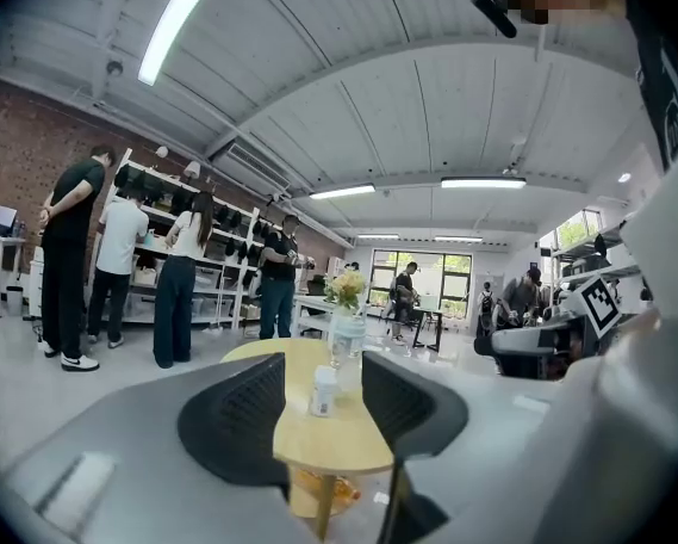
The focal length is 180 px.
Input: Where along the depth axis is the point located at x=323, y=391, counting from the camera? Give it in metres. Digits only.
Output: 0.28
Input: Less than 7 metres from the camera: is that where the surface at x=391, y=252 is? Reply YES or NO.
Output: YES
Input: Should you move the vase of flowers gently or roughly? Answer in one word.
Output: Gently
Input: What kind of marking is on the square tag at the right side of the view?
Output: It has a black-and-white square pattern like a fiducial marker.
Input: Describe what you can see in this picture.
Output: Your gripper's dark jaws are open in front of a small light wooden table with a white container and a vase of flowers, while several people stand around a bright workshop-like room with shelves.
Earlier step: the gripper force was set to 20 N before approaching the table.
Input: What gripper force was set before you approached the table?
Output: 20 N
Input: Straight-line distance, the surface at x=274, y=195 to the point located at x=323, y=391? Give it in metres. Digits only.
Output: 3.50
